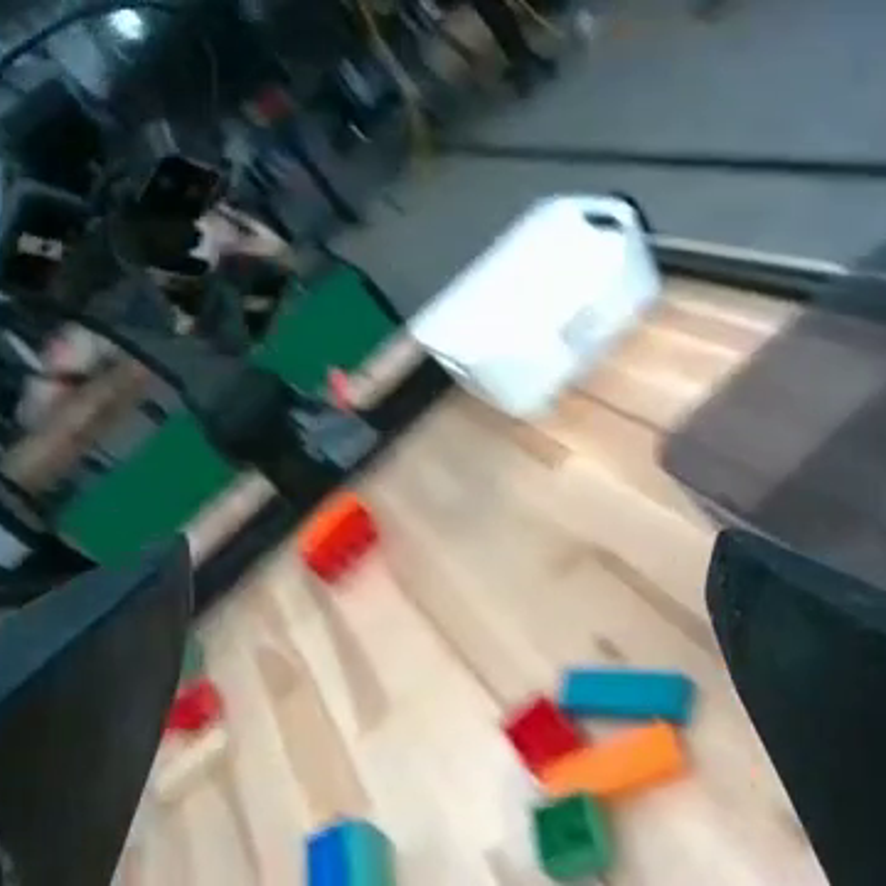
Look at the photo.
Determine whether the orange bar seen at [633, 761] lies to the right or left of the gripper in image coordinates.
right
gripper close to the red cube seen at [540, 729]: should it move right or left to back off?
left
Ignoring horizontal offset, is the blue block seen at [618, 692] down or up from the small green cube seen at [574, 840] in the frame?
up
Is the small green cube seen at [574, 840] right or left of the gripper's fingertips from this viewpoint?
right
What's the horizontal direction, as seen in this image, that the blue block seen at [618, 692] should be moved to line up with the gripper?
left
